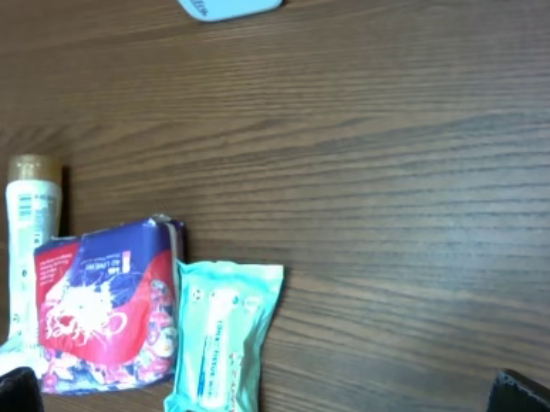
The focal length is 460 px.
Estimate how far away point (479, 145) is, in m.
0.31
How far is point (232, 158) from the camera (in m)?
0.38
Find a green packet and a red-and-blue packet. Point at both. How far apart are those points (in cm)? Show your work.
Green packet: at (229, 290), depth ≈ 34.3 cm
Red-and-blue packet: at (87, 318), depth ≈ 34.1 cm
Difference in the image plane ≈ 10.8 cm
Depth difference = 34.3 − 34.1 = 0.2 cm
Distance = √(difference in the image plane² + depth difference²) = √(10.8² + 0.2²) = 10.8 cm
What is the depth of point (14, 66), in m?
0.51
